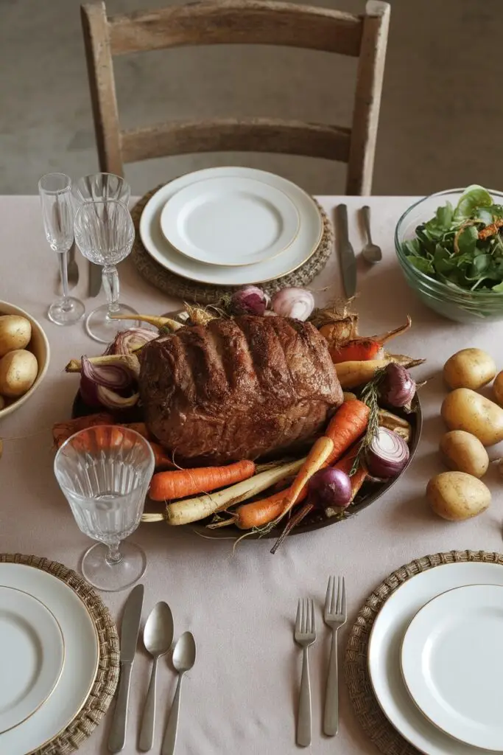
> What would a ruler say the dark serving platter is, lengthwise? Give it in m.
0.41m.
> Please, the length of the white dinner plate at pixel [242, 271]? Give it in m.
0.28m.
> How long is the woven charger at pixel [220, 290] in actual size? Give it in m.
0.28m.
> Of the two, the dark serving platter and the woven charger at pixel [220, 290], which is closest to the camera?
The dark serving platter.
